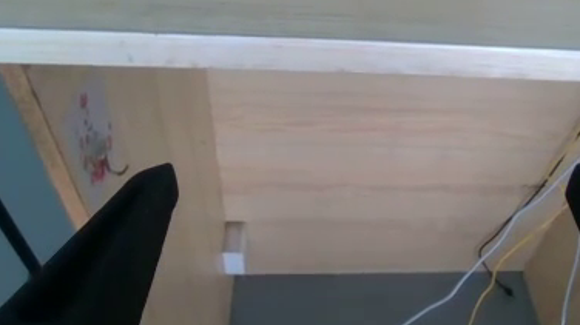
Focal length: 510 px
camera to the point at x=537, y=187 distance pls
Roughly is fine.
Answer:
1021 mm
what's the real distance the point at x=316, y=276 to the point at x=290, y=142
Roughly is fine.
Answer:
428 mm
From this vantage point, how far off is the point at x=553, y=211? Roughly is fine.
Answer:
1067 mm
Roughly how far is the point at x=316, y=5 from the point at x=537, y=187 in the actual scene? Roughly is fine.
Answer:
913 mm
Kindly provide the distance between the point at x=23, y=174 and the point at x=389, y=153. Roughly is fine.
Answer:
1007 mm
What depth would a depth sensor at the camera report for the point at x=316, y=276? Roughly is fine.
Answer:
1225 mm
